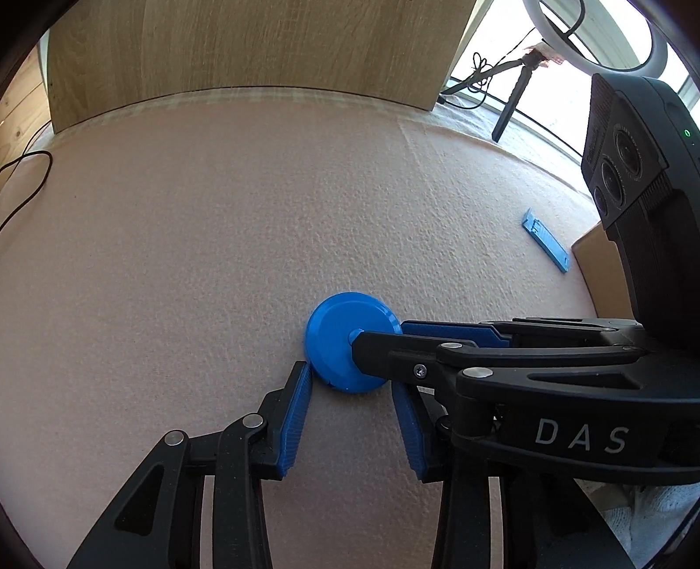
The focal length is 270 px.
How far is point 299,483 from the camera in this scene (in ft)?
0.325

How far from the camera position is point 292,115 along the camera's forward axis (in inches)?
8.64

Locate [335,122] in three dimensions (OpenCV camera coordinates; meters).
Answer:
(-0.014, -0.156, 0.228)

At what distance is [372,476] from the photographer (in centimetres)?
10.8

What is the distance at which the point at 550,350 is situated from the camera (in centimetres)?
5.9

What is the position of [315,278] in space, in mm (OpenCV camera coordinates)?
(-19, -3, 149)

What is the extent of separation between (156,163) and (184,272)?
0.114 meters

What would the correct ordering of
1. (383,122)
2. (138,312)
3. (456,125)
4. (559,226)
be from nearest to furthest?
1. (138,312)
2. (383,122)
3. (559,226)
4. (456,125)

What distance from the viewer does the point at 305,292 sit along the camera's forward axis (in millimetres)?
144

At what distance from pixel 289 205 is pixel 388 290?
8.3cm

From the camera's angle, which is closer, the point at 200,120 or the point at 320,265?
the point at 320,265

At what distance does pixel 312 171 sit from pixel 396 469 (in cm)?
19.9

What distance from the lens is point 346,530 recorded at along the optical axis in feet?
0.299

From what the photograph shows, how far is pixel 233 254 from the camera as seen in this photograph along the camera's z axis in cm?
14.3

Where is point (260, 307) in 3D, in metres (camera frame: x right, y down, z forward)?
(-0.046, 0.011, 0.134)

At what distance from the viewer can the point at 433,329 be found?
0.126 m

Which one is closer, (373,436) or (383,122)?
(373,436)

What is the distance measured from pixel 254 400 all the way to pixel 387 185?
0.570 feet

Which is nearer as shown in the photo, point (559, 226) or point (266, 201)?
point (266, 201)

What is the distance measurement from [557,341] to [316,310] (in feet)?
0.368

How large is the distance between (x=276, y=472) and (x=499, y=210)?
273 mm

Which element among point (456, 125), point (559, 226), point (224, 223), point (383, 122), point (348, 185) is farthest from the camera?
point (456, 125)

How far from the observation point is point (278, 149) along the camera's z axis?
0.191 m
